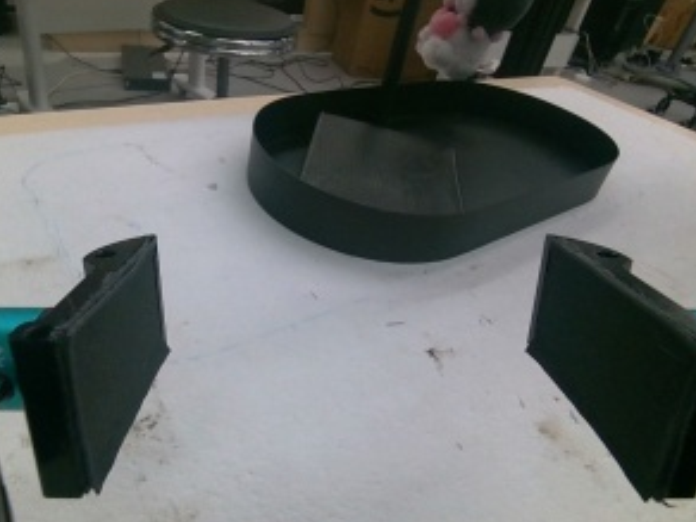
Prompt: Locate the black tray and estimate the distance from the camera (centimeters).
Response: (430,215), 25 centimetres

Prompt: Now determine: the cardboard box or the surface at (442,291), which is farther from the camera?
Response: The cardboard box.

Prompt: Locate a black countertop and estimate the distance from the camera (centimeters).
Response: Not in the image.

